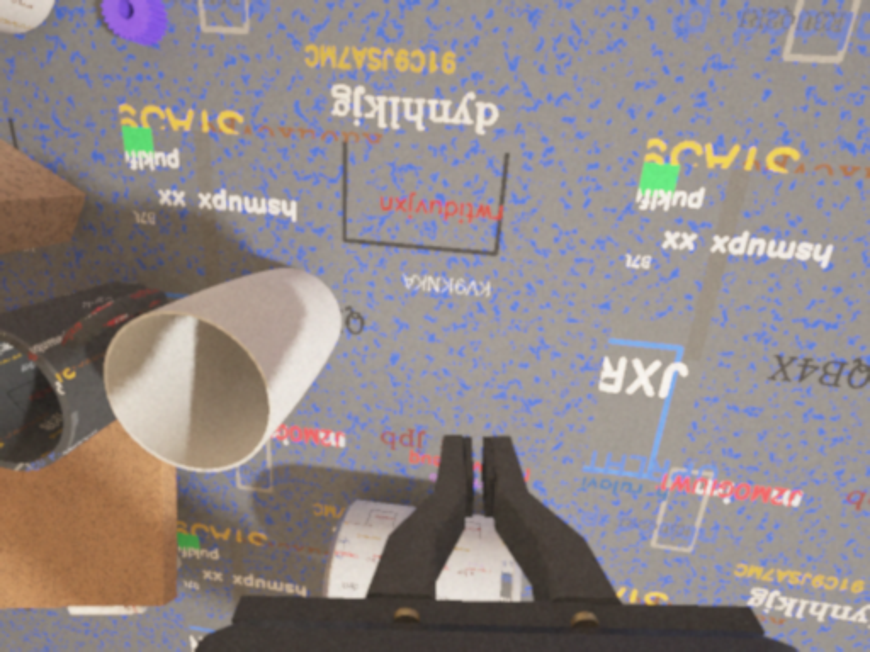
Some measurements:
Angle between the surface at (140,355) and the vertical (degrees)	0
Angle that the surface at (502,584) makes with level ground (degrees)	45
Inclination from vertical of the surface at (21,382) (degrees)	1
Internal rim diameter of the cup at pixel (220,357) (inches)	2.8
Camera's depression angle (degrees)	70
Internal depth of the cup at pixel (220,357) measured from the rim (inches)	4.1
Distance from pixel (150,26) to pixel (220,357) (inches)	6.8
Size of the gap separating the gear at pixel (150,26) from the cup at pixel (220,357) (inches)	5.1
